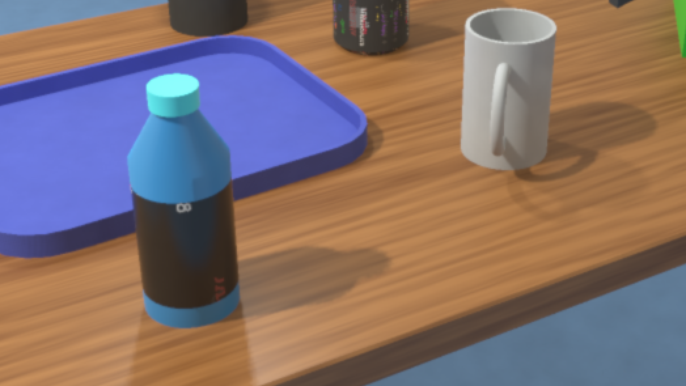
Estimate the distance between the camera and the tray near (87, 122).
Approx. 38.3 inches.
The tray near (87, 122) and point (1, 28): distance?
Approx. 77.2 inches.
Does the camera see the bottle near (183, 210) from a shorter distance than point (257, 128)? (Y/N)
Y.
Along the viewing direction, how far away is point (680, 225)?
Approx. 32.8 inches.
